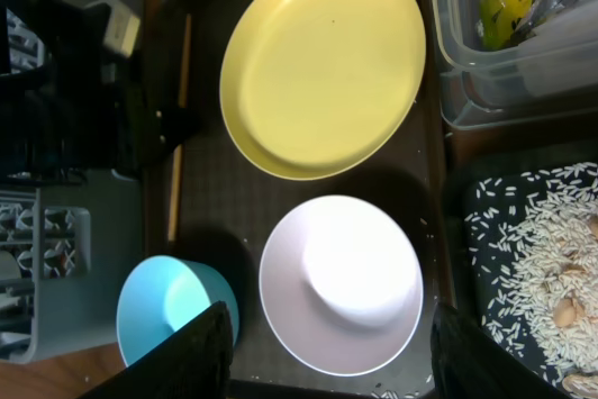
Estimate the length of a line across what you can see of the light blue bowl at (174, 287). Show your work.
Physical size ~ 11.2 cm
Edges: (117, 316), (232, 292)
Size in the image = sqrt((232 - 117)**2 + (316 - 292)**2) = 117 px
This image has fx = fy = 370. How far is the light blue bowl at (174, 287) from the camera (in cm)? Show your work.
Depth = focal length * physical size / size in the image = 370 * 11.2 / 117 = 35.4 cm
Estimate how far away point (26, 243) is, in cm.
45.9
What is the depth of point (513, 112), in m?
0.24
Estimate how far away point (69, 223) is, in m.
0.34
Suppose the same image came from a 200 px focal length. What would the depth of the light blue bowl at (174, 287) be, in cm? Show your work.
Depth = focal length * physical size / size in the image = 200 * 11.2 / 117 = 19.1 cm
